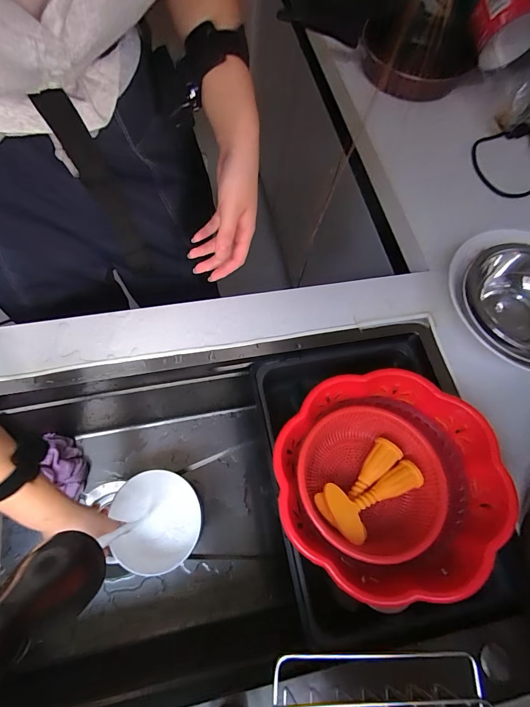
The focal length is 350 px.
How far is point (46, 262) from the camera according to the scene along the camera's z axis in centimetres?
46.4

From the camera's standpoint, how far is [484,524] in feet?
1.27

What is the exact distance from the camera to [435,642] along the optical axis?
457 millimetres

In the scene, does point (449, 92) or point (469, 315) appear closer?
point (469, 315)

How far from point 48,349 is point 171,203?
0.837 ft

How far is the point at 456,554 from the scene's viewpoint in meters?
0.39

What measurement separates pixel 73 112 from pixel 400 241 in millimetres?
521

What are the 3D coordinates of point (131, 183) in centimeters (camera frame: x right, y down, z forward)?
(-15.8, -19.7, 41.5)

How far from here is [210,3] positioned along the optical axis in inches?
13.21

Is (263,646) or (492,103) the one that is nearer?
(263,646)

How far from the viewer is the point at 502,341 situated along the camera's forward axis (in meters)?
0.46

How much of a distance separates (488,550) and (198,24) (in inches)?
22.82

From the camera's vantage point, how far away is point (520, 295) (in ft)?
1.74

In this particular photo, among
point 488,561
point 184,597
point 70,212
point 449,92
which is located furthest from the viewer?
point 449,92

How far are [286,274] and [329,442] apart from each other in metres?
0.90

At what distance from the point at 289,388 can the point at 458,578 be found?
30.3 cm

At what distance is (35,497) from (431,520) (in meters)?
0.42

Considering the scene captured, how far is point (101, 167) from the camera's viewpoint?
0.37 meters

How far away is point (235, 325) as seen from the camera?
20.05 inches

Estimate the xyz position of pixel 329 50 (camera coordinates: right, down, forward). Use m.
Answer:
(0.133, -0.643, 0.796)

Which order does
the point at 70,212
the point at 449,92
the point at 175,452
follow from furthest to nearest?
the point at 449,92
the point at 175,452
the point at 70,212

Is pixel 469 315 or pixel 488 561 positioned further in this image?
pixel 469 315

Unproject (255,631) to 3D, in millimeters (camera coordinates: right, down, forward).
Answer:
(-16, 417, 512)
